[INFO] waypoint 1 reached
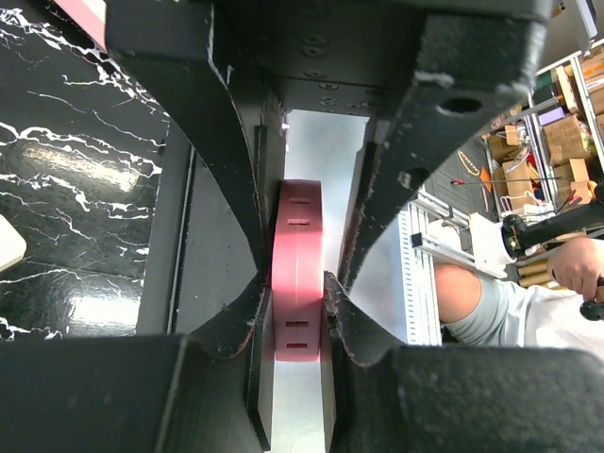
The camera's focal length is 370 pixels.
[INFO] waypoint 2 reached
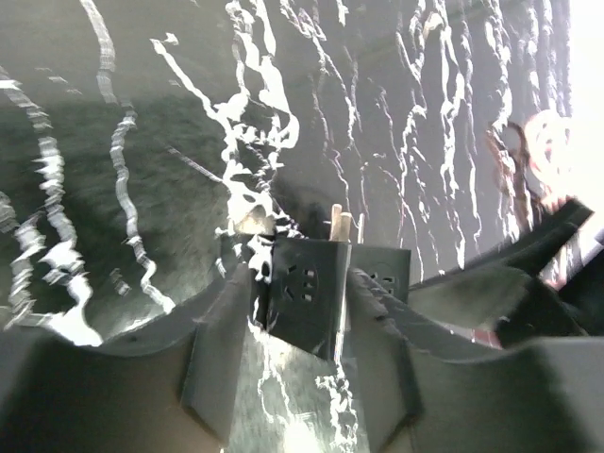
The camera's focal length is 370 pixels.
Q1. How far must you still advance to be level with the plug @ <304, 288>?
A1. 1.9 centimetres

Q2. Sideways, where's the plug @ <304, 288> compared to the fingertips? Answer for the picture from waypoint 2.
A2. right: 0.2 centimetres

